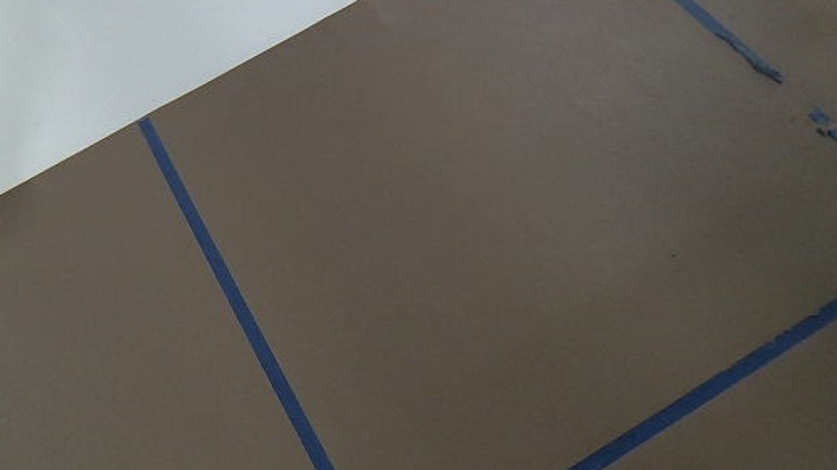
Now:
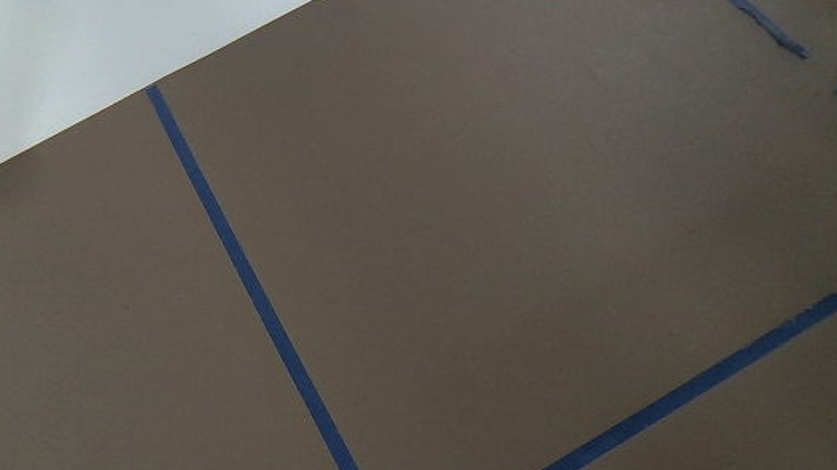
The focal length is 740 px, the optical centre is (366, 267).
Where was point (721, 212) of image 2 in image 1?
[701, 236]
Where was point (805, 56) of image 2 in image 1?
[781, 81]
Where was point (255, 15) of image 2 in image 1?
[246, 44]
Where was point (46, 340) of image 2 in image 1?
[42, 371]
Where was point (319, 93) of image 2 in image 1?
[307, 123]
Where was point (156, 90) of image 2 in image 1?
[148, 122]
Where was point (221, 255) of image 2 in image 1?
[213, 285]
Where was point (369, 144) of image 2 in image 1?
[357, 173]
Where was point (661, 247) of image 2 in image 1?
[642, 271]
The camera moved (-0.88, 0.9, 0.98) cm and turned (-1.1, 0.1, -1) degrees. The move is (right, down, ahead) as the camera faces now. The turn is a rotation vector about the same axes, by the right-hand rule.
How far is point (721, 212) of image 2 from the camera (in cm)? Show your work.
Same point in image 1: (701, 236)
Lens distortion: small
Without the rotation = (701, 236) rotated by (1.1, -0.1, 1) degrees = (700, 228)
Parallax in x = 700 - 721 = -21 px
Pixels from centre = 700 - 366 = 334 px
Depth = (focal length * move right - pixels from centre * move ahead) / parallax = (740 * (-0.88) - 334 * 0.98) / (-21) = (-651.2 - 327.32) / (-21) = -978.52 / (-21) = 46.6 cm
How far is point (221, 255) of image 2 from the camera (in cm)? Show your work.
Same point in image 1: (213, 285)
Lens distortion: small
Without the rotation = (213, 285) rotated by (1.1, -0.1, 1) degrees = (212, 268)
Parallax in y = 268 - 255 = 13 px
Pixels from centre = 268 - 267 = 1 px
Depth = (focal length * move down - pixels from centre * move ahead) / parallax = (740 * 0.9 - 1 * 0.98) / 13 = (666 - 0.98) / 13 = 665.02 / 13 = 51.2 cm
